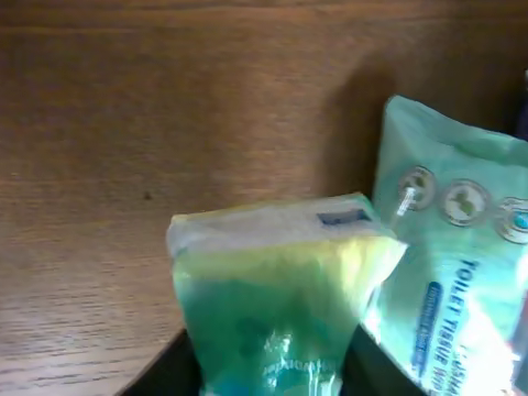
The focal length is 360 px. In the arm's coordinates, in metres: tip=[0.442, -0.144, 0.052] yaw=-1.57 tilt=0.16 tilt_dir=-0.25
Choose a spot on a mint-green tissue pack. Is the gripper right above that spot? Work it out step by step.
Mint-green tissue pack: pixel (473, 274)
Spot straight below the gripper: (272, 324)
Error right in the picture ≈ 0.060 m
Error up in the picture ≈ 0.009 m
Picture right, in the arm's axes = (cos(yaw), sin(yaw)) = (cos(-1.57), sin(-1.57)) = (0.001, -1.000)
Picture up, in the arm's axes = (-sin(yaw), cos(yaw)) = (1.000, 0.001)
Move = error right × picture right + error up × picture up = 0.060 × (0.001, -1.000) + 0.009 × (1.000, 0.001) = (0.009, -0.060) m
New position = tip + move = (0.442, -0.144) + (0.009, -0.060) = (0.451, -0.204) m
Length of the move = √(0.009² + (-0.060)²) = 0.061 m
Lined up (within 0.02 m)? 0.061 ≥ 0.02, so no
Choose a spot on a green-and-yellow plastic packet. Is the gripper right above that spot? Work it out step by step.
Green-and-yellow plastic packet: pixel (275, 287)
Spot straight below the gripper: (272, 324)
Error right in the picture ≈ 0.000 m
Error up in the picture ≈ 0.025 m
Picture right, in the arm's axes = (cos(yaw), sin(yaw)) = (cos(-1.57), sin(-1.57)) = (0.001, -1.000)
Picture up, in the arm's axes = (-sin(yaw), cos(yaw)) = (1.000, 0.001)
Move = error right × picture right + error up × picture up = 0.000 × (0.001, -1.000) + 0.025 × (1.000, 0.001) = (0.025, 0.000) m
New position = tip + move = (0.442, -0.144) + (0.025, 0.000) = (0.467, -0.144) m
Length of the move = √(0.025² + 0.000²) = 0.025 m
Lined up (within 0.02 m)? 0.025 ≥ 0.02, so no
